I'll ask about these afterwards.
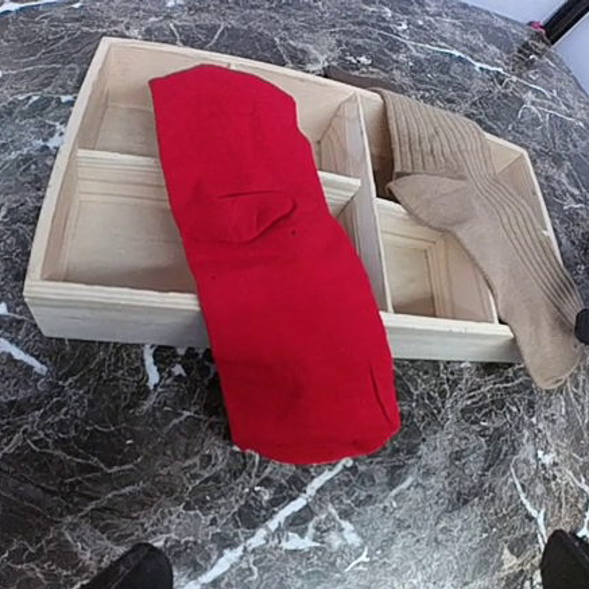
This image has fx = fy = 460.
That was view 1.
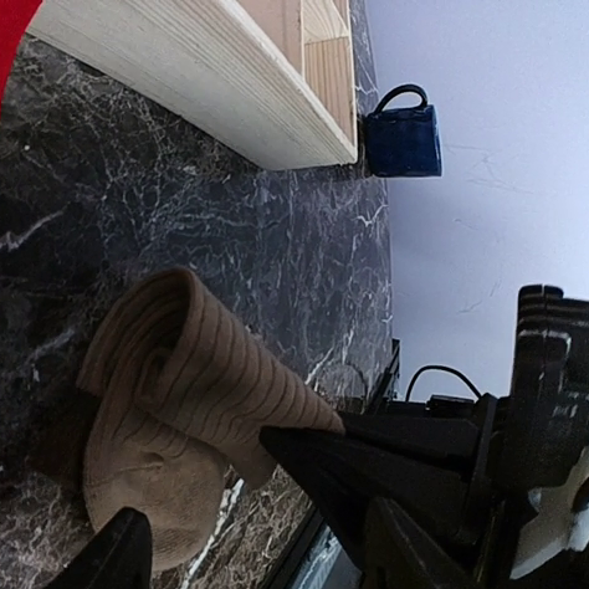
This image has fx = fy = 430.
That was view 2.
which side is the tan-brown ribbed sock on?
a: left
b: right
a
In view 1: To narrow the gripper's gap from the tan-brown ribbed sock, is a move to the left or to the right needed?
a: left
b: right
b
